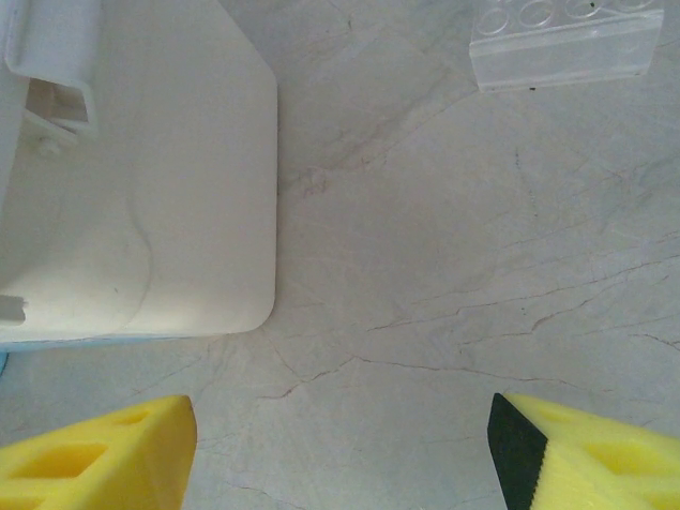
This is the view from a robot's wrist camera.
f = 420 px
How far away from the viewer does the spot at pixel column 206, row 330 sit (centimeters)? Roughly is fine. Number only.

22

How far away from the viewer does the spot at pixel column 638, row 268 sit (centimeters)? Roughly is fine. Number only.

18

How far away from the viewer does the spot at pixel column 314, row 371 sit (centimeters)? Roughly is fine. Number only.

24

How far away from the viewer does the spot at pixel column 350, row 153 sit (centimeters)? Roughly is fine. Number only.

26

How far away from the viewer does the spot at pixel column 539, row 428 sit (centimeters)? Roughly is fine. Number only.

7

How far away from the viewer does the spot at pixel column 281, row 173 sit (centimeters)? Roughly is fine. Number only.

28

